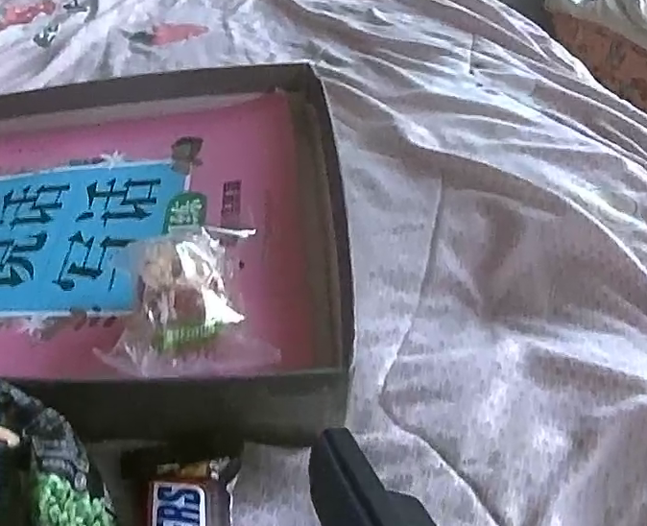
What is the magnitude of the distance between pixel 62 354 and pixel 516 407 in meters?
0.169

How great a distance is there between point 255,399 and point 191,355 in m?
0.026

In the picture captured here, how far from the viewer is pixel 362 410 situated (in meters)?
0.202

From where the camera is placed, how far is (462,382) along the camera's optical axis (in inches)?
8.16

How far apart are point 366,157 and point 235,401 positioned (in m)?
0.178

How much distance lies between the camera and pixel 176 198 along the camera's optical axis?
0.931ft

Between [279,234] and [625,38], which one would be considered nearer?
[279,234]

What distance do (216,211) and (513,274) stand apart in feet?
0.458

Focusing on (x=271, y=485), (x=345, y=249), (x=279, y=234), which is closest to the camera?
(x=271, y=485)

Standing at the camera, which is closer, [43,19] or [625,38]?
[43,19]

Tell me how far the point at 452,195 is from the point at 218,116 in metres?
0.146

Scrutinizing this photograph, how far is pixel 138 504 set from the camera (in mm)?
164

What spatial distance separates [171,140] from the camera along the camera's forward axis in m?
0.326

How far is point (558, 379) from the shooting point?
203mm

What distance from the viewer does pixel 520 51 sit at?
1.453 ft

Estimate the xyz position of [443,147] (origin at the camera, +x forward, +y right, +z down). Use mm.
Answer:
(309, 66, -61)

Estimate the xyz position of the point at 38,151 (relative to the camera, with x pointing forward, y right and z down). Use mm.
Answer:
(324, -170, -70)

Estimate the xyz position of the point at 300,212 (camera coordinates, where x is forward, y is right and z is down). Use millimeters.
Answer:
(270, -10, -23)

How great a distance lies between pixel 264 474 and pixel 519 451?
0.277 feet

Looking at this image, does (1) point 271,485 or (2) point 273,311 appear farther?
(2) point 273,311

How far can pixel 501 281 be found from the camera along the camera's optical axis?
0.833 feet

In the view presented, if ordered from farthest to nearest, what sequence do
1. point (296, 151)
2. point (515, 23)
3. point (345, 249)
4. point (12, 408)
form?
point (515, 23) > point (296, 151) > point (345, 249) > point (12, 408)

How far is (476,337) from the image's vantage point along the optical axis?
9.24 inches
